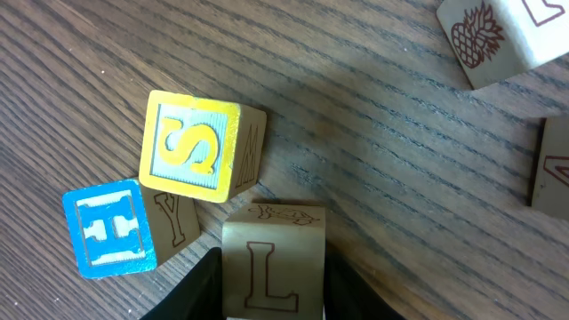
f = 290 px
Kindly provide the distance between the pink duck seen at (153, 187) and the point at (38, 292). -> I can't spot any pink duck.
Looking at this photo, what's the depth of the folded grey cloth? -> I can't see the folded grey cloth here.
Say the depth of the point at (92, 144). -> 12.8 centimeters or so.
Kindly provide the distance between the point at (483, 250) and the point at (334, 253). -> It's about 5.7 centimeters.
Are the camera and the pineapple cube separated by more than 3.2 centimeters? Write 1 for yes and 0 for no. -> 1
